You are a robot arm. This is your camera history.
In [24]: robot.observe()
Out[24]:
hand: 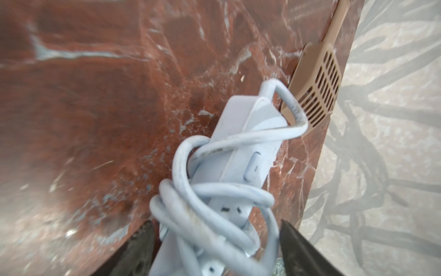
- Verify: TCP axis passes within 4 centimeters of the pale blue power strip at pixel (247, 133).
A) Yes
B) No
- B)
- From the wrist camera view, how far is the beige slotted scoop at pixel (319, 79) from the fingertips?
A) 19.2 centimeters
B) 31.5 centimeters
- A)
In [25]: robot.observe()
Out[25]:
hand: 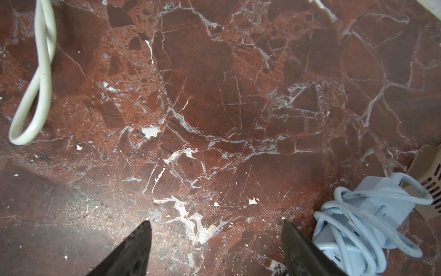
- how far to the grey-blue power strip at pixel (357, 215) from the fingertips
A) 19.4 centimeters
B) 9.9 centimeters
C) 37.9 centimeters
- A)
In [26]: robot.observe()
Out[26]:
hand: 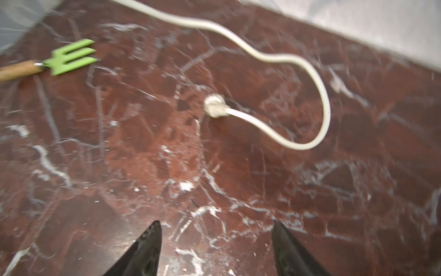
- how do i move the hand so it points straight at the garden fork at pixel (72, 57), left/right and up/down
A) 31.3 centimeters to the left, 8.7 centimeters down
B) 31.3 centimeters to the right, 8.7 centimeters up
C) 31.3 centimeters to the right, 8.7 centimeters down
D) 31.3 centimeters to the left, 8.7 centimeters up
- D)
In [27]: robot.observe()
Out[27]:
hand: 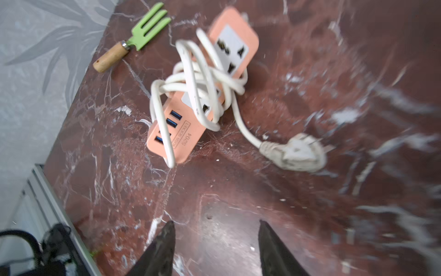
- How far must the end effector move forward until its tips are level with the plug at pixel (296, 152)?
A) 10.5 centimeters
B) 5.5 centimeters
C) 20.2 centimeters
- B)
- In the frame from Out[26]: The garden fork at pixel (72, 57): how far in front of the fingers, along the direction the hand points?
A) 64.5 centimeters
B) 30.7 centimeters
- B)
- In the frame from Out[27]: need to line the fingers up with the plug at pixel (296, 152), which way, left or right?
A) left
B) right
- B)
